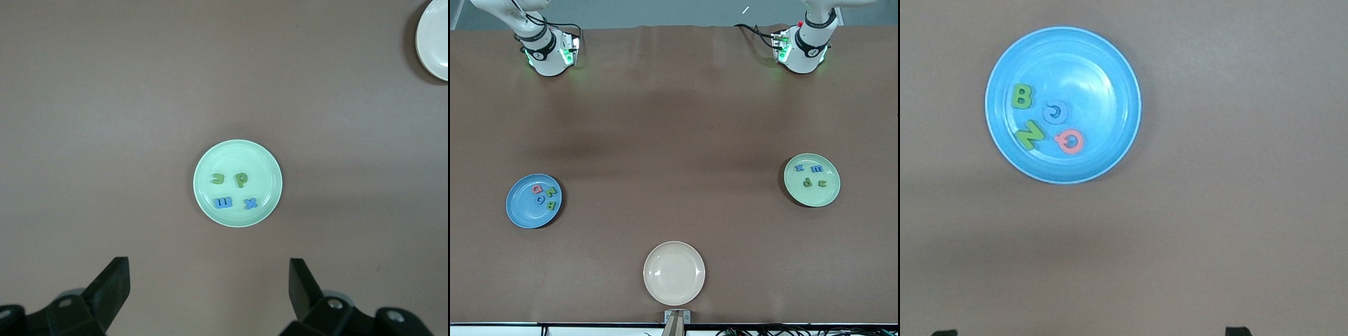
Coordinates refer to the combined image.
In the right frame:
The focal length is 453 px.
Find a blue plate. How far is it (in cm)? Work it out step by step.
Location: (1108, 78)
Endpoints: (1063, 27), (1063, 185)
Span in the image = 185 - 27 = 158 px
Physical span ~ 20.0 cm
Depth = focal length * physical span / span in the image = 453 * 20.0 / 158 = 57.3 cm
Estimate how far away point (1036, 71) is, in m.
0.587
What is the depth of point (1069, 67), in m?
0.587
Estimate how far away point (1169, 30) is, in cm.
58.0
